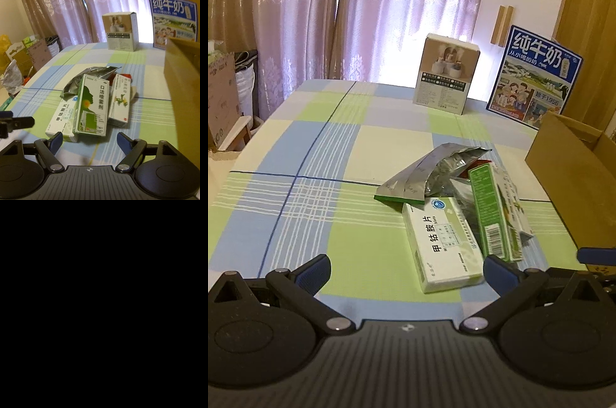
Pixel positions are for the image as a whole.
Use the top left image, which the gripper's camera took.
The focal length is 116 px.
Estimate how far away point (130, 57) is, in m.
0.408
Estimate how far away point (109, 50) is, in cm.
49.3
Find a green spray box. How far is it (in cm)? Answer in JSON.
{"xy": [92, 104], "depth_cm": 20.1}
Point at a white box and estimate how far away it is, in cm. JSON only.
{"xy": [63, 118], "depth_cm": 24.1}
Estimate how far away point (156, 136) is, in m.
0.187
